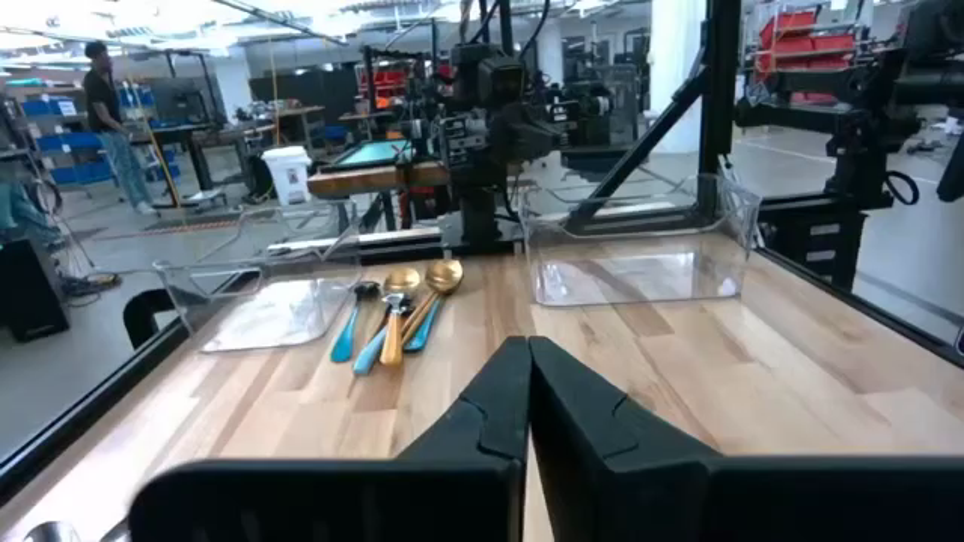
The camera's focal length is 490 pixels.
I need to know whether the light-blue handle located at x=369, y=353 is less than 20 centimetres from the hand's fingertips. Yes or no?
no
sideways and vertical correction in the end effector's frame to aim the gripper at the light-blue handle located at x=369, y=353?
12.8 centimetres to the left; 18.6 centimetres down
